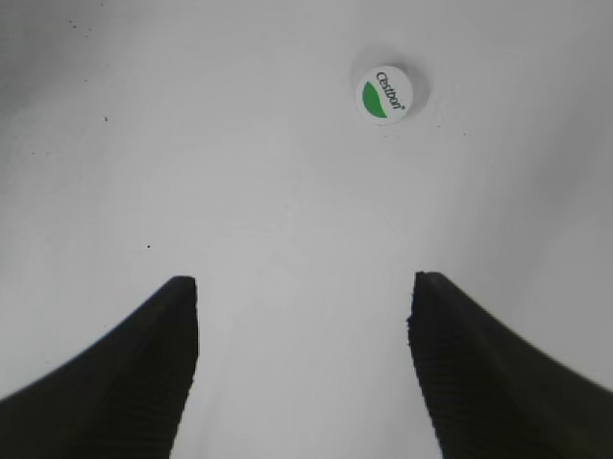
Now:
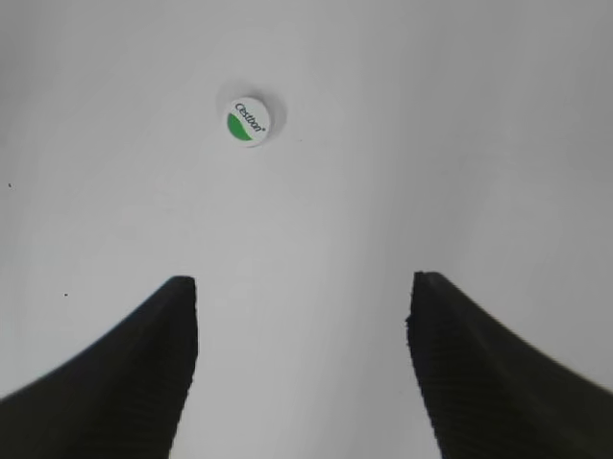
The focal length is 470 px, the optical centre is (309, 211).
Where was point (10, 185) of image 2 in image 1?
[106, 119]
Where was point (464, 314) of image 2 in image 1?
on the gripper
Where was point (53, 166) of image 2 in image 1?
[156, 107]
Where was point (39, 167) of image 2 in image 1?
[141, 105]
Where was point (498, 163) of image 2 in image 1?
out of view
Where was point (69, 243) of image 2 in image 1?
[160, 194]
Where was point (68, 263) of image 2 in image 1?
[155, 215]
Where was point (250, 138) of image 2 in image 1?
[385, 116]
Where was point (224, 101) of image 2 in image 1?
[363, 68]
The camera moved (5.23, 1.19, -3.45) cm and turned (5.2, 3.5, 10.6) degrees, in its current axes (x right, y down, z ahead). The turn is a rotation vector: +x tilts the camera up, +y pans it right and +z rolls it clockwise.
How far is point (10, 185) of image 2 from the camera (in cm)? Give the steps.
In image 1: (106, 119)
Lens distortion: small
Without the rotation = (106, 119) rotated by (-5.2, -3.5, -10.6) degrees = (63, 202)
Shift in x = 63 - 10 = 53 px
Pixels from centre = 63 - 309 = -246 px
Depth = (focal length * move right - pixels from centre * move ahead) / shift = (470 * 5.23 - (-246) * (-3.45)) / 53 = (2458.1 - 848.7) / 53 = 1609.4 / 53 = 30.4 cm
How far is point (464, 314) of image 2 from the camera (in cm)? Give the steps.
In image 1: it moves with the camera, so can't triangulate
Depth: about 9.5 cm
